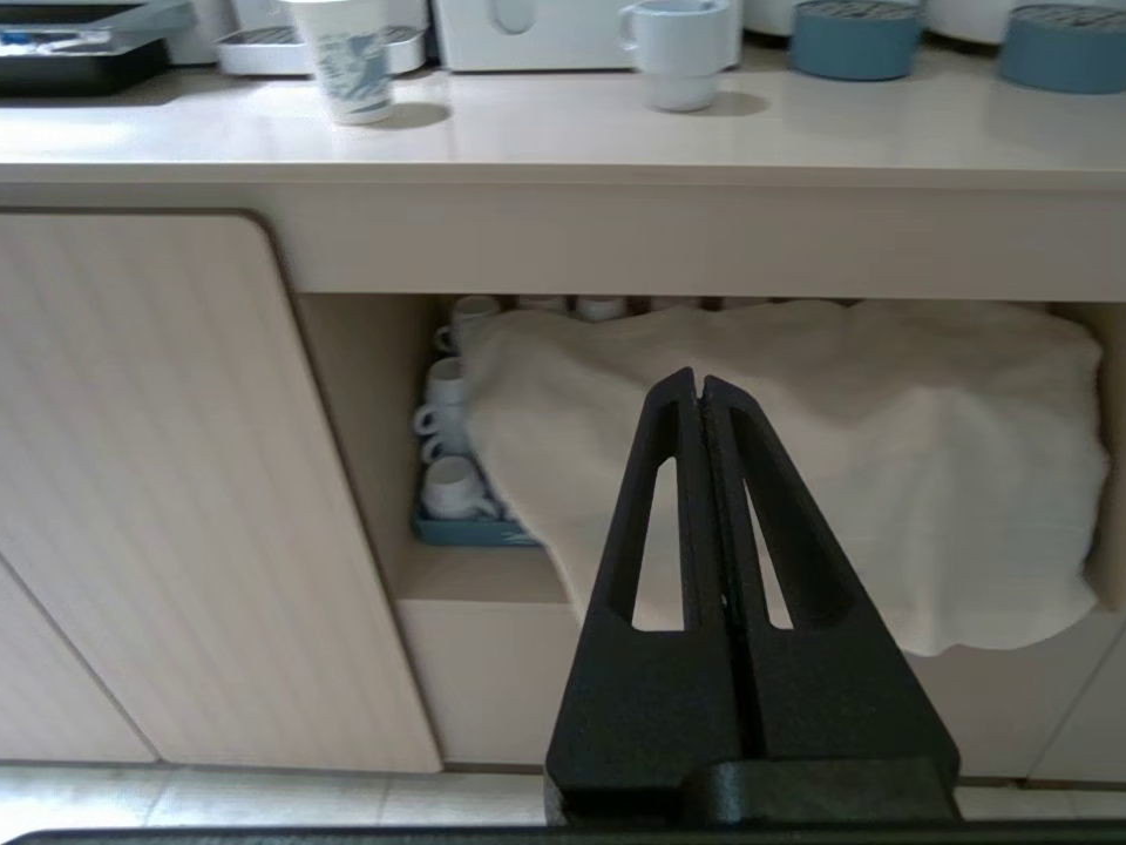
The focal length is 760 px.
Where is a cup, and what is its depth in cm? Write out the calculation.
Position in the image: (665, 62)
Edges: (632, 55), (730, 55)
Apparent span = 730 - 632 = 98 px
True span ≈ 7.9 cm
Depth = focal length · true span / apparent span = 760 · 7.9 / 98 = 61.3 cm
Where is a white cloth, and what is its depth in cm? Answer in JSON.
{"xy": [927, 397], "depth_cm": 80.1}
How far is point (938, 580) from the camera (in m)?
0.834
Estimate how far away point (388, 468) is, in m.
0.844
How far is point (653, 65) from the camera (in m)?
0.611
